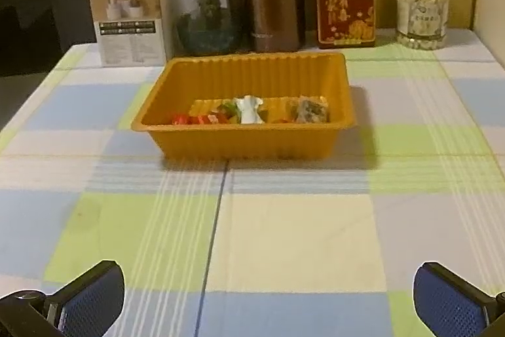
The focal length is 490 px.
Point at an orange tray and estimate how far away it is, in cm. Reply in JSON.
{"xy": [188, 82], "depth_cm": 75.7}
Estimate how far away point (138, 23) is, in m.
0.832
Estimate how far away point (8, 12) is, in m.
1.018
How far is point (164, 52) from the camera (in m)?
0.865
